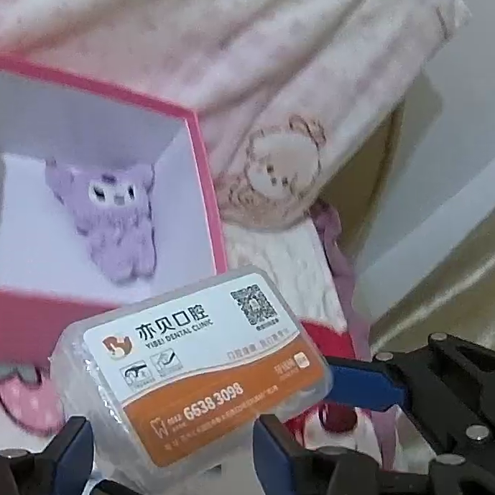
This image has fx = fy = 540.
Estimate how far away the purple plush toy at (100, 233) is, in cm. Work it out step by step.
Actual span ≈ 9.3 cm
Edge pixels: (99, 170), (102, 274)
Apparent span = sqrt((102 - 99)^2 + (274 - 170)^2) = 104 px
Depth = focal length * actual span / apparent span = 540 * 9.3 / 104 = 48.3 cm
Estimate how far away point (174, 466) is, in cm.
15.2
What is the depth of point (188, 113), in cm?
44.9
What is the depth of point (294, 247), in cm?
61.2
